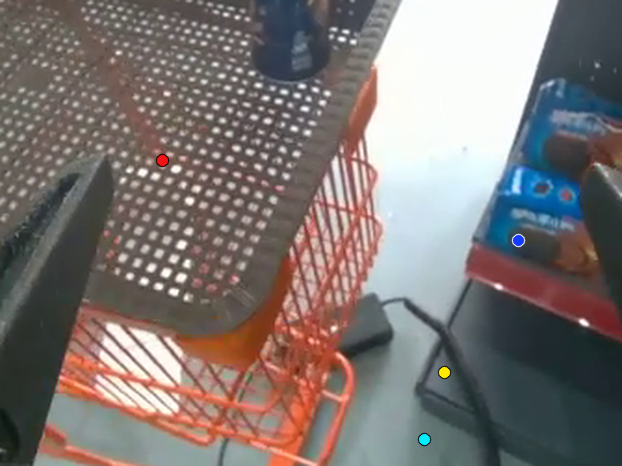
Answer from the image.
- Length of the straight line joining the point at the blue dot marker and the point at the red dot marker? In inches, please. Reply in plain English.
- I'd say 16.5 in.
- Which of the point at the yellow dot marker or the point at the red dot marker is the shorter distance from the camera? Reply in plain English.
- The point at the red dot marker is closest.
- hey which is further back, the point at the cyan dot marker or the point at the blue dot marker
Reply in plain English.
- That's the point at the cyan dot marker.
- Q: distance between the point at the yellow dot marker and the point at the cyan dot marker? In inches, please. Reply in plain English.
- approx 4.9 in
